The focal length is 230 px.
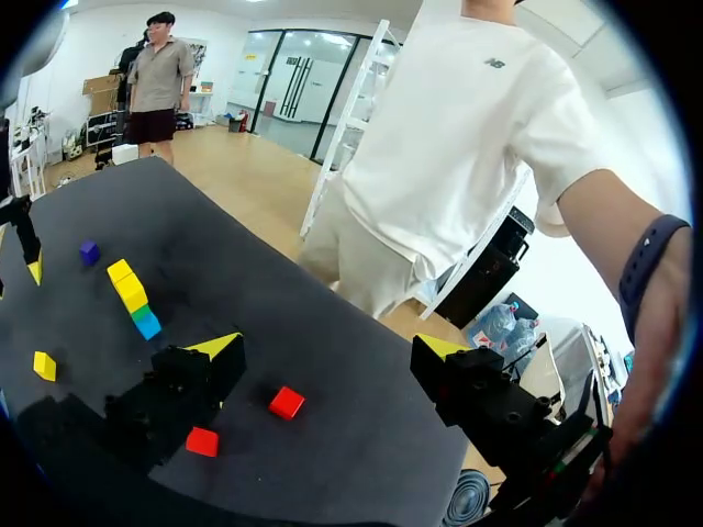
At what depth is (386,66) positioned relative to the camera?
107.1 cm

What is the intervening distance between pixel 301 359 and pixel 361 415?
11.9 cm

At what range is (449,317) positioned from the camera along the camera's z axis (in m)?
1.613

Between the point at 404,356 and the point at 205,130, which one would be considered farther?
the point at 205,130

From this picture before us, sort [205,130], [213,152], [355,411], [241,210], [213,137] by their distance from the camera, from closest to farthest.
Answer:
[355,411]
[241,210]
[213,152]
[213,137]
[205,130]

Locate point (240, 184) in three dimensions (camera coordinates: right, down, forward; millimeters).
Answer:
(-954, -703, 2091)

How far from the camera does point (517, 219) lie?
1.224m

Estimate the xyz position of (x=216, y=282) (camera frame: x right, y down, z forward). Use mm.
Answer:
(-199, 45, 349)

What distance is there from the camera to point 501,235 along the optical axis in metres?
1.328

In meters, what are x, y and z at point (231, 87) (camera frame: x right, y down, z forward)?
(-1.960, -3.150, 3.151)

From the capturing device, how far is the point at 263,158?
280.1 cm

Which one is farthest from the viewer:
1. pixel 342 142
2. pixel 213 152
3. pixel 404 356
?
pixel 213 152

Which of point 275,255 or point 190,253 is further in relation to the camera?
point 275,255

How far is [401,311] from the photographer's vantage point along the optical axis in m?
1.542

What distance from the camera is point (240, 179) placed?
2182 millimetres

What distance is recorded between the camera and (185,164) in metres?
2.049

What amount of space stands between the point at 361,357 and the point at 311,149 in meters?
3.493

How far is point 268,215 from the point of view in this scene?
74.10 inches

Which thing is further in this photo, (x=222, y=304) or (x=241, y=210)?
(x=241, y=210)

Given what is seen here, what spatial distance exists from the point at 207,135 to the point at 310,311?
3804 mm

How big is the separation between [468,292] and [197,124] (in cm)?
448.0

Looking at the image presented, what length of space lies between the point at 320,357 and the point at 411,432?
0.608ft

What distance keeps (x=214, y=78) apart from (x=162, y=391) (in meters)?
4.570
